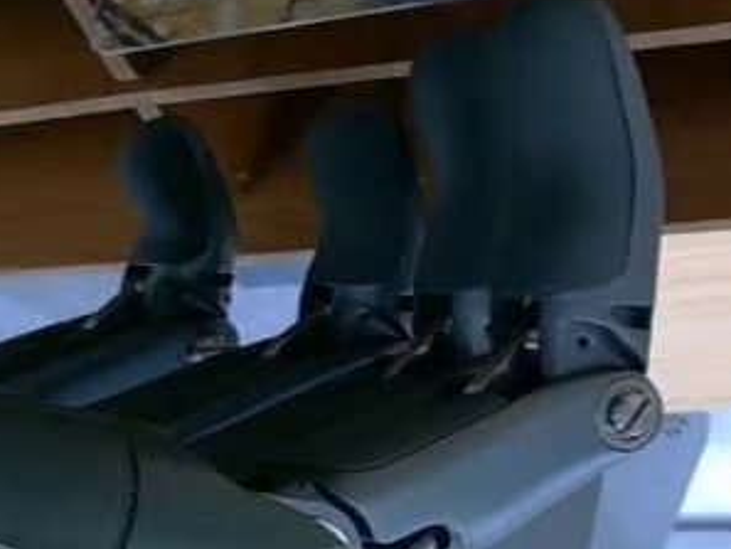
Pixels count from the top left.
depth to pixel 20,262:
225 mm.
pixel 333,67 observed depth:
181 mm.
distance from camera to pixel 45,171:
235 mm.
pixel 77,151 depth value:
234 mm.
